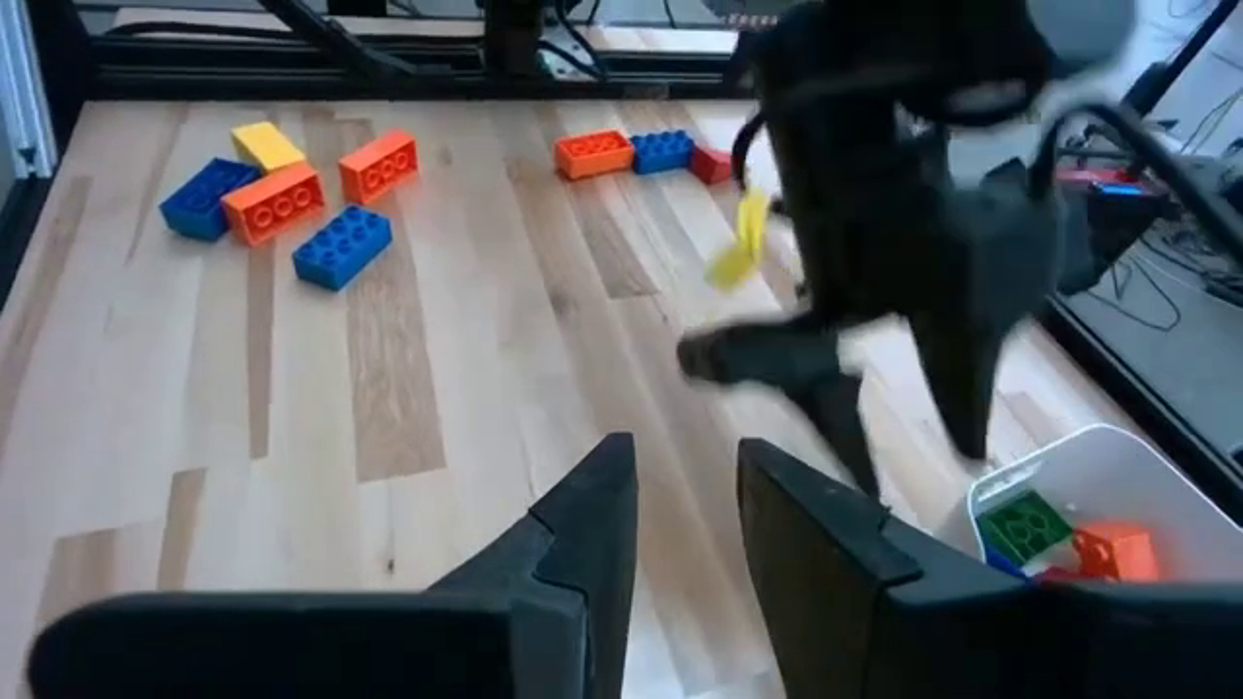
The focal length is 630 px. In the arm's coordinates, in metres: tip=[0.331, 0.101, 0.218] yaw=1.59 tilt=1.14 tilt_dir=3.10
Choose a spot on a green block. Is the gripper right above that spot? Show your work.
Green block: pixel (1024, 527)
Going straight down, the gripper lands: below the picture
Gap right in the picture ≈ 0.238 m
Gap up in the picture ≈ 0.115 m
Picture right, in the arm's axes = (cos(yaw), sin(yaw)) = (cos(1.59), sin(1.59)) = (-0.019, 1.000)
Picture up, in the arm's axes = (-sin(yaw), cos(yaw)) = (-1.000, -0.019)
Move = gap right × picture right + gap up × picture up = 0.238 × (-0.019, 1.000) + 0.115 × (-1.000, -0.019) = (-0.120, 0.236) m
Target = tip + move = (0.331, 0.101) + (-0.120, 0.236) = (0.211, 0.337) m
Distance to move = √((-0.120)² + 0.236²) = 0.265 m
Lined up (within 0.02 m)? 0.265 ≥ 0.02, so no
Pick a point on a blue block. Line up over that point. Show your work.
Blue block: pixel (346, 243)
Going straight down, the gripper lands: below the picture
Gap right in the picture ≈ -0.183 m
Gap up in the picture ≈ 0.288 m
Picture right, in the arm's axes = (cos(yaw), sin(yaw)) = (cos(1.59), sin(1.59)) = (-0.019, 1.000)
Picture up, in the arm's axes = (-sin(yaw), cos(yaw)) = (-1.000, -0.019)
Move = gap right × picture right + gap up × picture up = -0.183 × (-0.019, 1.000) + 0.288 × (-1.000, -0.019) = (-0.285, -0.188) m
Target = tip + move = (0.331, 0.101) + (-0.285, -0.188) = (0.046, -0.087) m
Distance to move = √((-0.285)² + (-0.188)²) = 0.341 m
Lined up to begin with (within 0.02 m)? 0.341 ≥ 0.02, so no
